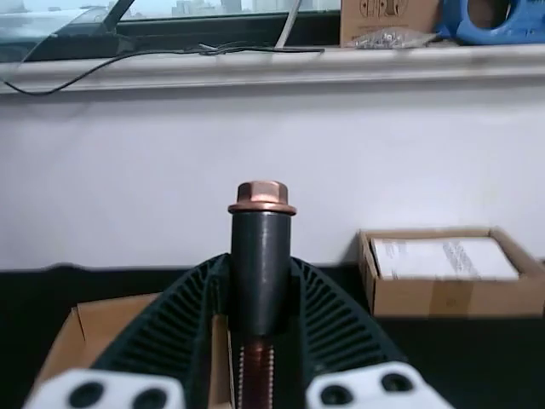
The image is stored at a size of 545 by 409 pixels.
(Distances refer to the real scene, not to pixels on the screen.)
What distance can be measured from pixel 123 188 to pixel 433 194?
38.7cm

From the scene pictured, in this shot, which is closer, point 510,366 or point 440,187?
point 510,366

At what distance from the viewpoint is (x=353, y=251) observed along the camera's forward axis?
20.15 inches

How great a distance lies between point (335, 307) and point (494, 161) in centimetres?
46.4

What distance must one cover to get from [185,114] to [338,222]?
0.759 ft

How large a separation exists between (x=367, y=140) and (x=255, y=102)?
5.46 inches

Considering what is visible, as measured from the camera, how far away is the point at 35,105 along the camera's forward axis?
0.437 m

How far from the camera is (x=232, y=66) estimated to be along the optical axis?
0.394 m

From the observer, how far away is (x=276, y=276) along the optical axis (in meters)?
0.117

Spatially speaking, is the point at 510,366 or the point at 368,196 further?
the point at 368,196

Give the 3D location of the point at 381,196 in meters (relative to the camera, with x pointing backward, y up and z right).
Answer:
(-0.484, 0.003, 0.141)

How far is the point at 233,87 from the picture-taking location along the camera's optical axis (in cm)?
43.6

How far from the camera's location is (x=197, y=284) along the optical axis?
0.369 feet

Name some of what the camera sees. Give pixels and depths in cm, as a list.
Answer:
- copper bolt [261, 195]: 12.0 cm
- box [451, 269]: 45.4 cm
- black sleeve [260, 273]: 11.6 cm

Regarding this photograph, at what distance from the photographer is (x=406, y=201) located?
0.489 meters

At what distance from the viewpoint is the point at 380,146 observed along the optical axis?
462mm

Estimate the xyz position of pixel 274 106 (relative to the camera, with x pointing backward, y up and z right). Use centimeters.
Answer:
(-44.5, 10.6, 0.7)
